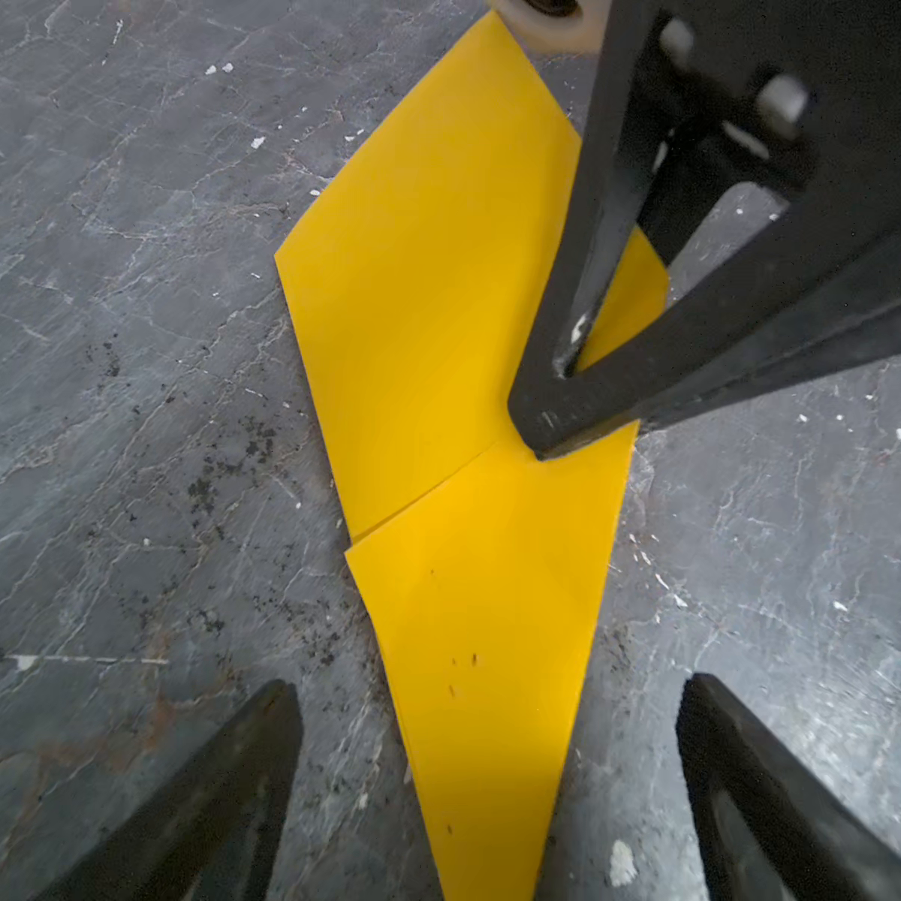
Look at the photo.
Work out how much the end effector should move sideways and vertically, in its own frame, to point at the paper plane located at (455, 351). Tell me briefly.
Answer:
The gripper should go 7 millimeters left and 47 millimeters up.
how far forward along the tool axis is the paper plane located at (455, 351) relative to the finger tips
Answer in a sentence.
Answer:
The forward offset of the paper plane located at (455, 351) from the gripper's fingertips along the tool axis is 58 millimeters.
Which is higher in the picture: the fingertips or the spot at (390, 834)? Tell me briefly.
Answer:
The fingertips are higher in the picture.
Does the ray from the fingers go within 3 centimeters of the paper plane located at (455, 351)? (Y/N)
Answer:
N
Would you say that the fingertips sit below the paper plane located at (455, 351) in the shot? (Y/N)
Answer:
Y.
